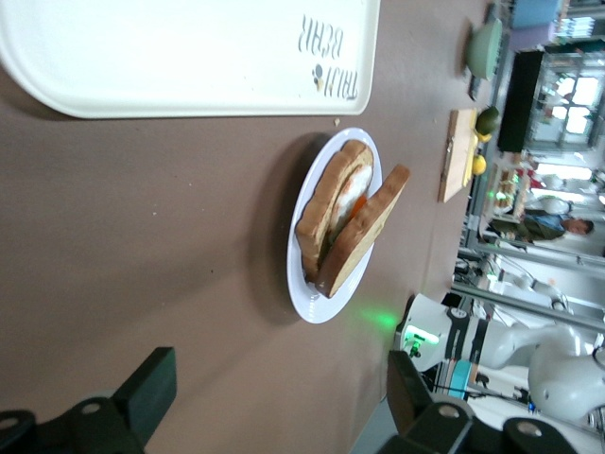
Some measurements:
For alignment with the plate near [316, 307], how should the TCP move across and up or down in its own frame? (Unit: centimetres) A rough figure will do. You'd move 2cm right and 4cm down.
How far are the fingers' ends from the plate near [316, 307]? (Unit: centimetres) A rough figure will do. The plate near [316, 307] is 24cm away.
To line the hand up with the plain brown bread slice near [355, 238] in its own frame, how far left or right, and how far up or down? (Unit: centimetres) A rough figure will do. You'd move 6cm right and 4cm up.
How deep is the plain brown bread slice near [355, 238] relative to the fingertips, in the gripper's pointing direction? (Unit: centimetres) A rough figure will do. 17cm ahead.
